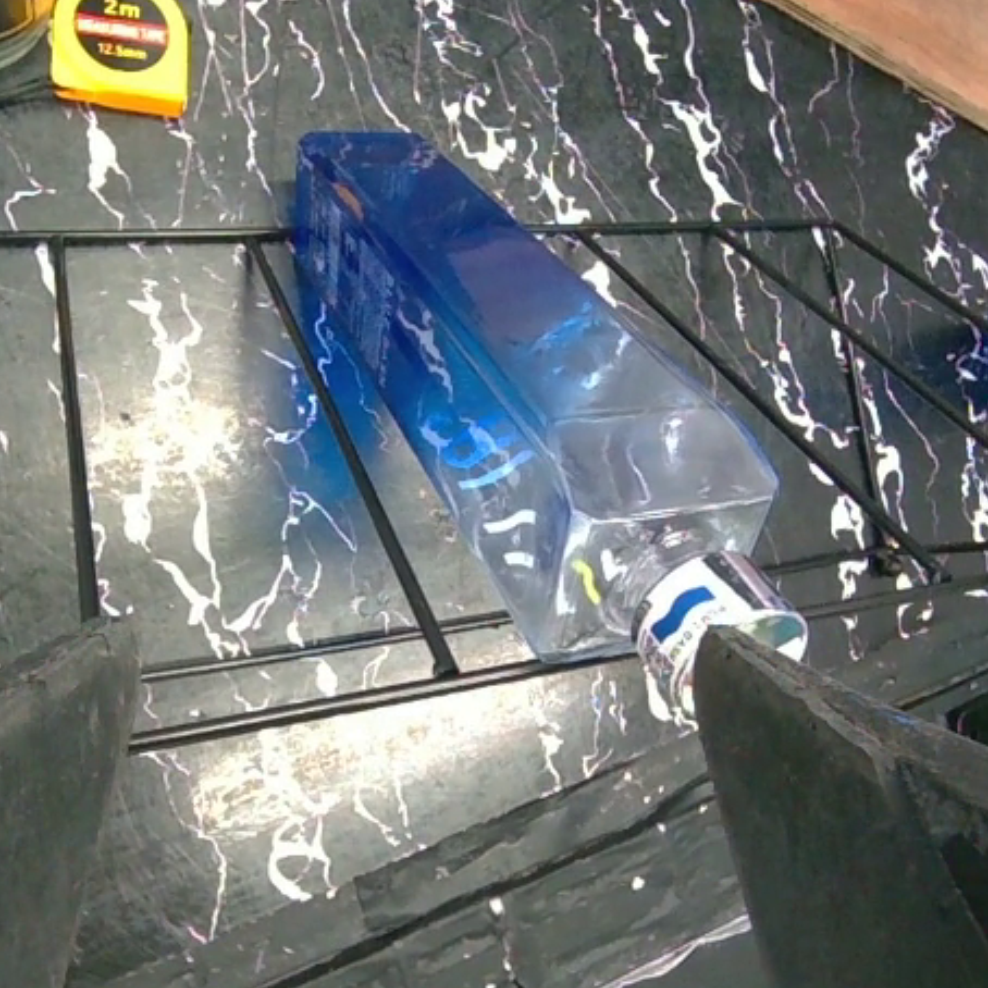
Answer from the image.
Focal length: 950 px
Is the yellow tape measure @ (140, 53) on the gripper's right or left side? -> Should be left.
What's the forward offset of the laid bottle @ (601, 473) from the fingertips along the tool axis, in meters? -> 0.073 m.
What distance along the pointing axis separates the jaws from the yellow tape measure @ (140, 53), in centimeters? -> The yellow tape measure @ (140, 53) is 33.6 cm ahead.
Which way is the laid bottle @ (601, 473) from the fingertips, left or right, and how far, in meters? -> 0.045 m right, roughly.
